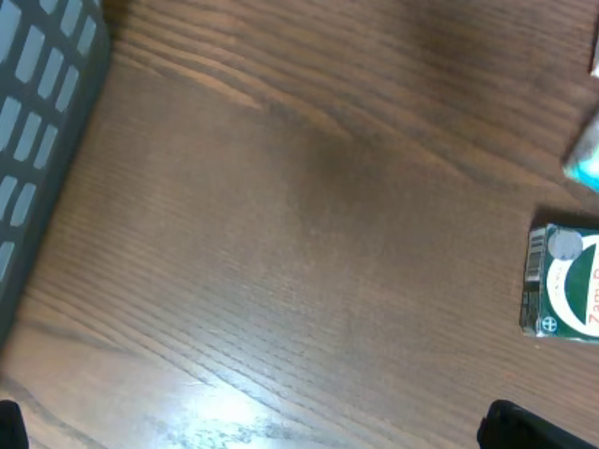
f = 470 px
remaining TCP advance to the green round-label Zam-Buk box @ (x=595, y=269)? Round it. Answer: 16cm.
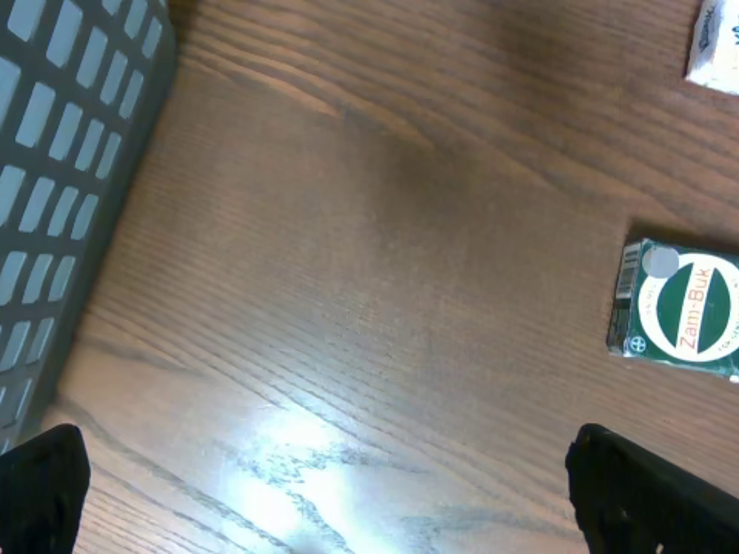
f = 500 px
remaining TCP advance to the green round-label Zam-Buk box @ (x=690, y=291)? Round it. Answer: 16cm.
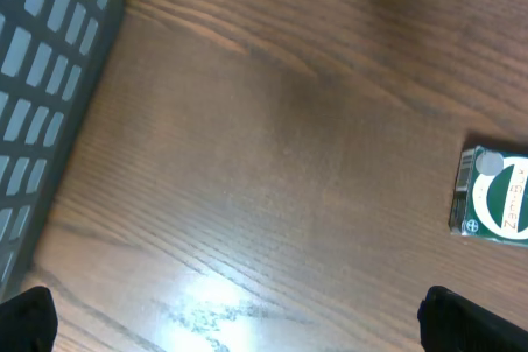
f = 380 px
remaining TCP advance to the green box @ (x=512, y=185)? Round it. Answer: 16cm.
